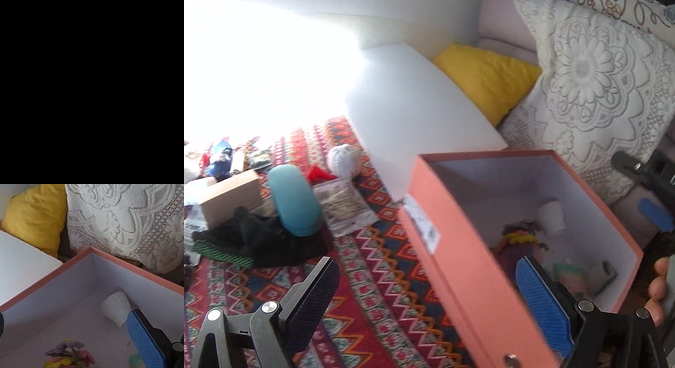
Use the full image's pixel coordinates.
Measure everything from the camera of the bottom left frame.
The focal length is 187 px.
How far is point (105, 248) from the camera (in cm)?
56.7
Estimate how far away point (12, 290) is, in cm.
50.6
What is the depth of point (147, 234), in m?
0.425
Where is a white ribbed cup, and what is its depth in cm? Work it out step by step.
Pixel: (116, 309)
Opposite edges: (108, 318), (127, 297)
Size in the image = √((127 − 108)² + (318 − 297)²) = 28 px
Physical size ≈ 6.1 cm
Depth = focal length × physical size ÷ size in the image = 187 × 6.1 ÷ 28 = 40.7 cm
